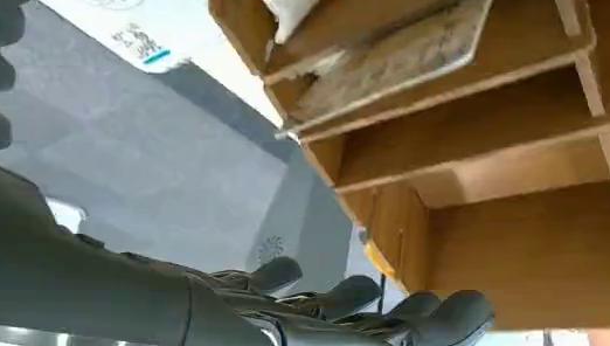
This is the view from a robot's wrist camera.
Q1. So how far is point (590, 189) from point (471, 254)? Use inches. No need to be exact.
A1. ~2 in

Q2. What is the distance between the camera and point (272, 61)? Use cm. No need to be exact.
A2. 18 cm.

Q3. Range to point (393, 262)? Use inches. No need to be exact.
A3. Close to 9 in.

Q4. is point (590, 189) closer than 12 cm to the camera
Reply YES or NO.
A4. NO

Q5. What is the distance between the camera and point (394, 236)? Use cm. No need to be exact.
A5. Roughly 23 cm.

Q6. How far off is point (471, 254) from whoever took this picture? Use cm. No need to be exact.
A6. I'd estimate 23 cm.

